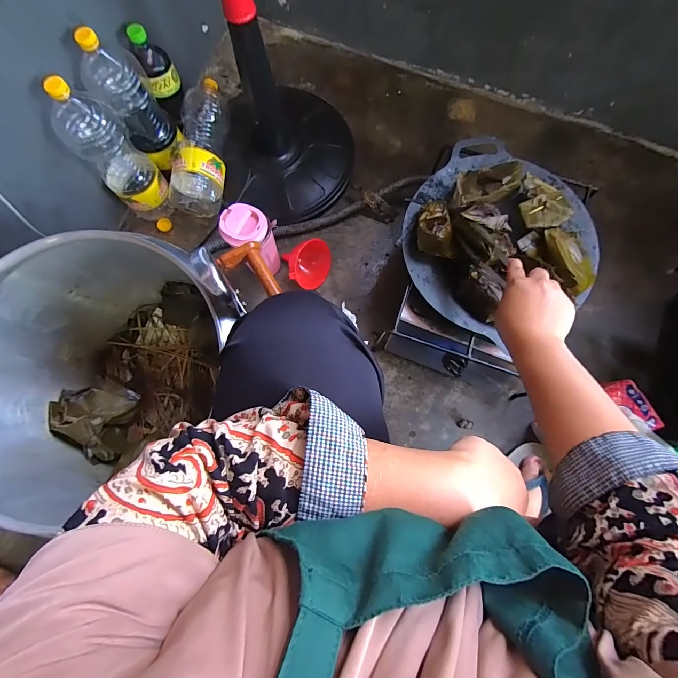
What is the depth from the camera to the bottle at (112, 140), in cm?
66.8
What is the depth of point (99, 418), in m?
0.544
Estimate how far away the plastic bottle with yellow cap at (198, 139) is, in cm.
76.0
